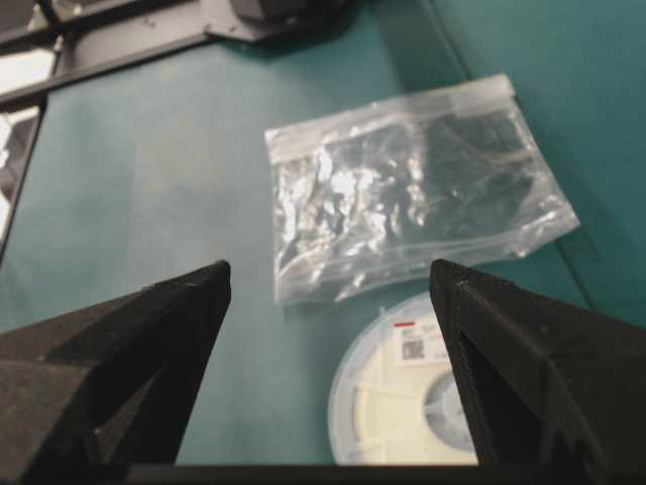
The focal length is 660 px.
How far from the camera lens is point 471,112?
0.57 meters

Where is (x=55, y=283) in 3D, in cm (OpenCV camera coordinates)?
(-22.8, 2.7, 56.7)

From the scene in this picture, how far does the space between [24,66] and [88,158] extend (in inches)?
11.11

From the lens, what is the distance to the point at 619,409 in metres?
0.07

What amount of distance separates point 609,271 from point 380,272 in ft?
0.51

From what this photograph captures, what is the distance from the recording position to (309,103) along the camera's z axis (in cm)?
64.6

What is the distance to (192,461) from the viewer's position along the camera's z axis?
0.42m

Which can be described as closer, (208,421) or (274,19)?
(208,421)

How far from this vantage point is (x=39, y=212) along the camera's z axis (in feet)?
2.10

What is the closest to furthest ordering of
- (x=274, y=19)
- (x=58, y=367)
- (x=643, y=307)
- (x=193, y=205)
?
1. (x=58, y=367)
2. (x=643, y=307)
3. (x=193, y=205)
4. (x=274, y=19)

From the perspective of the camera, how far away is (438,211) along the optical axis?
50.5 centimetres

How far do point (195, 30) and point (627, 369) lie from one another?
805 mm

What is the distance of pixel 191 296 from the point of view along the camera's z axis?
0.12 meters

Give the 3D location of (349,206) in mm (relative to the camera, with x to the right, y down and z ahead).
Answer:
(25, -37, 533)

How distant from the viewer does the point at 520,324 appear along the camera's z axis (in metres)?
0.10

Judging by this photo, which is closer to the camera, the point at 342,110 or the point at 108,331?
the point at 108,331

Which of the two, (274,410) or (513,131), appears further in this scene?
(513,131)

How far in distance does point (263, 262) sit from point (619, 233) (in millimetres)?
262

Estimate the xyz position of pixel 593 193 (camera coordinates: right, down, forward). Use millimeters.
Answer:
(203, -43, 485)

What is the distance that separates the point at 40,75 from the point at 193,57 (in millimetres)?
222

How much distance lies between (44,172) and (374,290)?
0.40 meters

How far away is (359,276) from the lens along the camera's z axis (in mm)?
487

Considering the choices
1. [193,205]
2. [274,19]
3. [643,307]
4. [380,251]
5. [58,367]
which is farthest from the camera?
[274,19]
